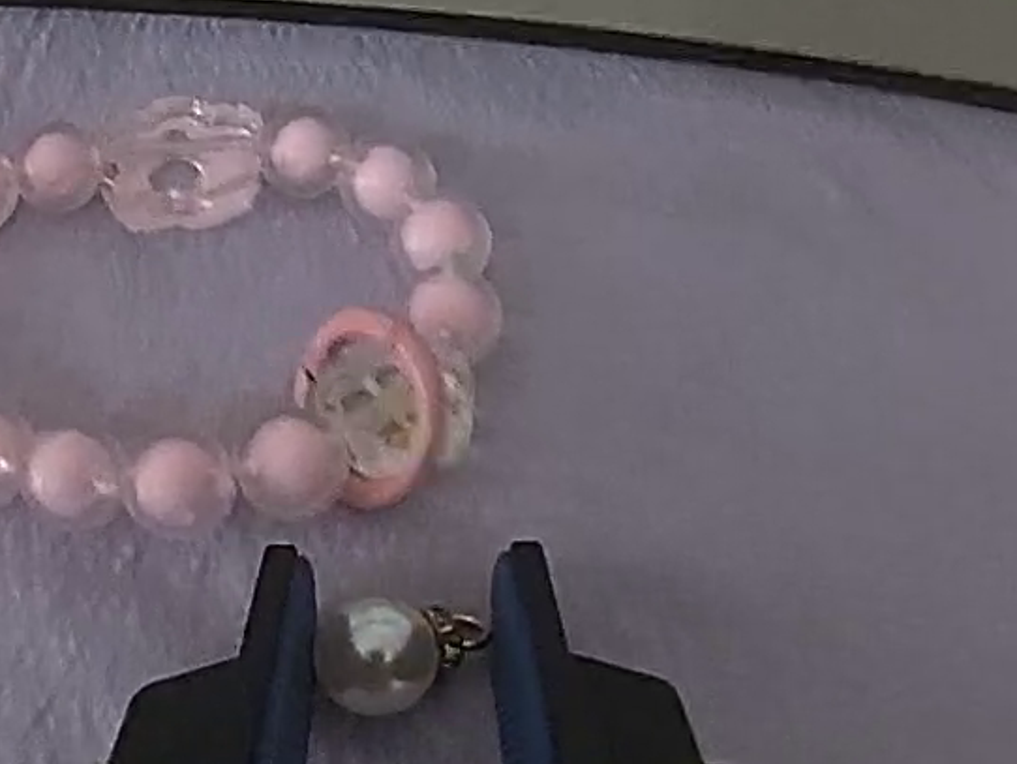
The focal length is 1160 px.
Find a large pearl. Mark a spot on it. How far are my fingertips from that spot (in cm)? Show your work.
Where the fingertips would meet: at (413, 611), depth ≈ 12.9 cm
Large pearl: at (370, 646), depth ≈ 12.0 cm
Forward = object depth - fingertip depth = 12.0 - 12.9 = -0.9 cm
Right of the fingertips ≈ -0.5 cm
Down from the fingertips ≈ 0.1 cm
Straight-line distance = √(forward² + right² + down²) = √((-0.9)² + (-0.5)² + 0.1²) = 1.0 cm
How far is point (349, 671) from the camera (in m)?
0.120
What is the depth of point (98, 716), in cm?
12.0
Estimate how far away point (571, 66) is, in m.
0.189
